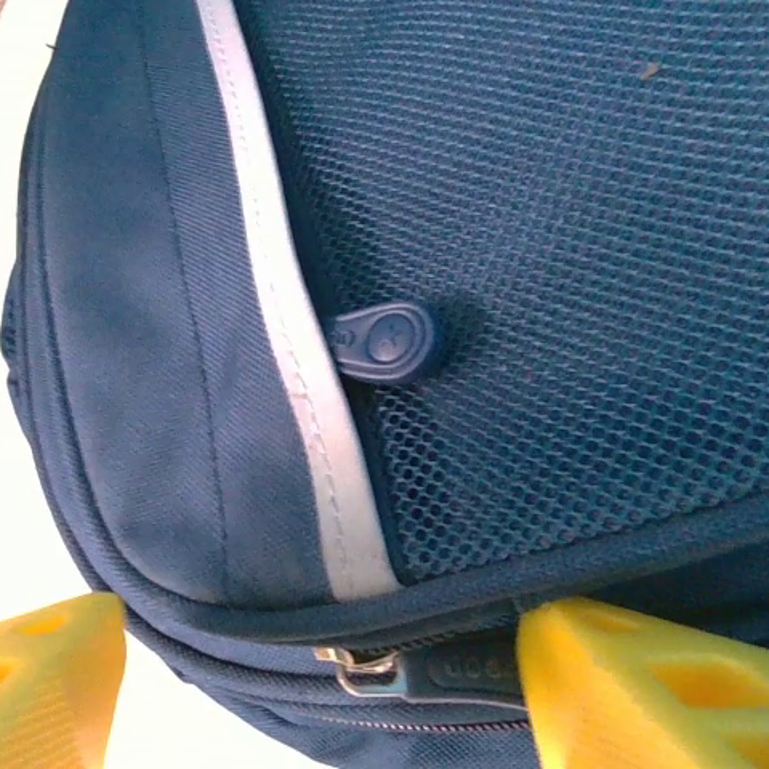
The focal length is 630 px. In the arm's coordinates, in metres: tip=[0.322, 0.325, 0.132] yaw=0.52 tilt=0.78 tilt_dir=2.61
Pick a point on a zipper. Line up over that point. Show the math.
Zipper: pixel (415, 675)
Going straight down, the gripper lands at: (320, 623)
Offset right in the picture ~ 0.011 m
Offset up in the picture ~ -0.009 m
Picture right, in the arm's axes = (cos(yaw), sin(yaw)) = (cos(0.52), sin(0.52)) = (0.868, 0.497)
Picture up, in the arm's axes = (-sin(yaw), cos(yaw)) = (-0.497, 0.868)
Move = offset right * picture right + offset up * picture up = 0.011 * (0.868, 0.497) + (-0.009) * (-0.497, 0.868) = (0.014, -0.002) m
Goal = tip + move = (0.322, 0.325) + (0.014, -0.002) = (0.336, 0.323) m
Length of the move = sqrt(0.014**2 + (-0.002)**2) = 0.014 m
Lined up before the move (within 0.02 m)? 0.014 < 0.02, so yes
